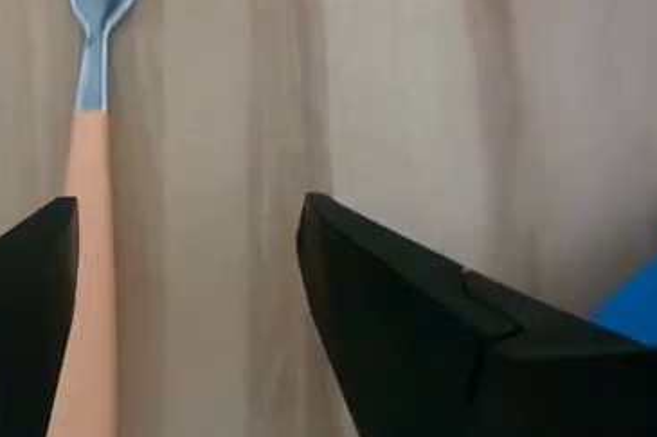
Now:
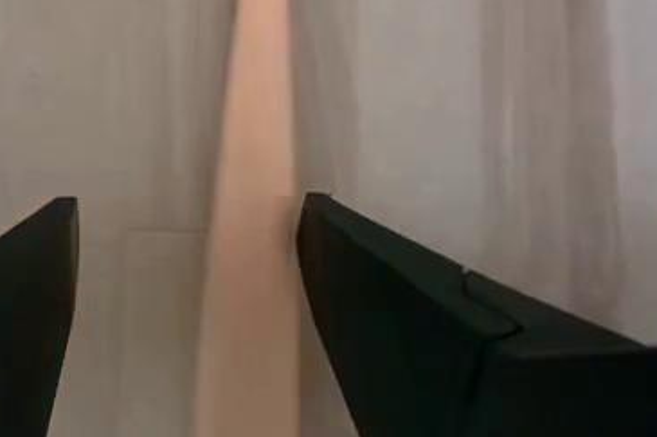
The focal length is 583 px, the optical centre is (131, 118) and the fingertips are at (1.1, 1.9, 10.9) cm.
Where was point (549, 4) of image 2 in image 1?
[293, 124]
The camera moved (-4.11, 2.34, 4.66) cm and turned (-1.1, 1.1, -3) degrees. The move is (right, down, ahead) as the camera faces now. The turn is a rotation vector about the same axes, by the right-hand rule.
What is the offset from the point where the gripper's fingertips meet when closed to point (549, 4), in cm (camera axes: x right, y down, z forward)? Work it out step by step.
In image 1: (293, 124)
Lens distortion: small
Corrected for the turn = (293, 124) rotated by (1.1, -1.1, 3) degrees = (281, 121)
Disparity in x = 281 − 549 = -268 px
Pixels from centre = 281 − 131 = 150 px
Depth = (focal length × move right − pixels from centre × move ahead) / disparity = (583 × (-4.11) − 150 × 4.66) / (-268) = (-2396.13 − 699) / (-268) = -3095.13 / (-268) = 11.5 cm
Right of the camera = (x − centre x) × depth / focal length = (549 − 131) × 11.5 / 583 = 8.2 cm
Down from the camera = (y − centre y) × depth / focal length = (4 − 118) × 11.5 / 583 = -2.2 cm
From the fingertips = (right, down, depth) − fingertips = (8.2, -2.2, 11.5) − (1.1, 1.9, 10.9) = (7.1, -4.1, 0.6) cm
Between the fingers? no
